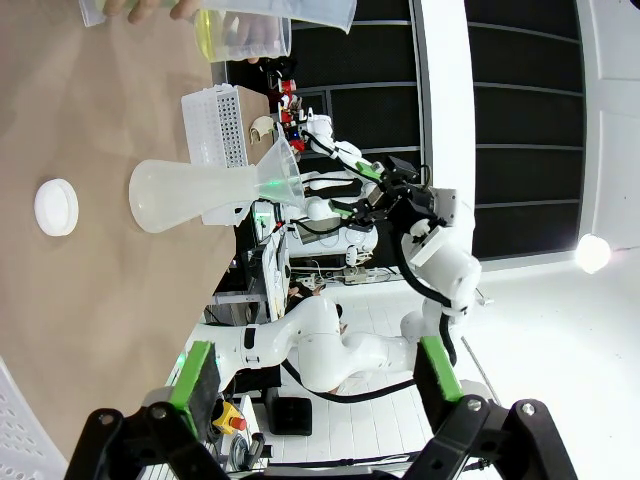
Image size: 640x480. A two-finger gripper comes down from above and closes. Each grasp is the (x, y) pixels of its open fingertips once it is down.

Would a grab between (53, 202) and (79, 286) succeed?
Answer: No

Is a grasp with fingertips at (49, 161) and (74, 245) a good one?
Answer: Yes

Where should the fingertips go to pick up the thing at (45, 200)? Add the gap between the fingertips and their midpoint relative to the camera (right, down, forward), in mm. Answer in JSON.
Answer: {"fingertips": [[50, 169], [60, 247]], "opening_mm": 73, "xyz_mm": [-245, -35, 272]}

